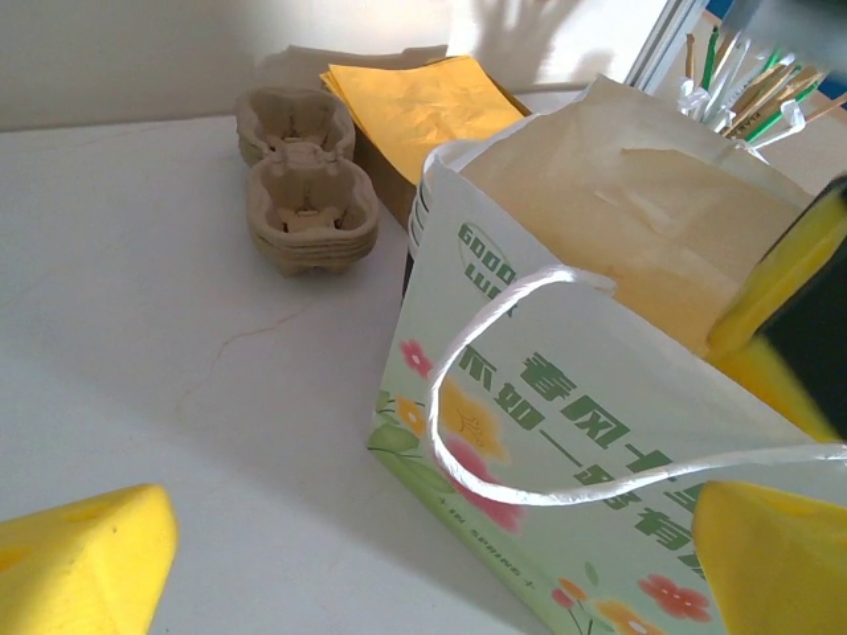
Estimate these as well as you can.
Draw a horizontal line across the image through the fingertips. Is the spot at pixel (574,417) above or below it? above
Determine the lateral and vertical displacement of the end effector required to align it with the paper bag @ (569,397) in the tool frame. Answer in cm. right 5.1 cm and down 3.6 cm
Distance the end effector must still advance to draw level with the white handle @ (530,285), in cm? 4.6 cm
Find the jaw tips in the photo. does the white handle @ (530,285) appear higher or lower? higher
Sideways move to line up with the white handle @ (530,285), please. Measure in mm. right 23 mm
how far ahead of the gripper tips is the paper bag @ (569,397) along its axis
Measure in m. 0.089 m
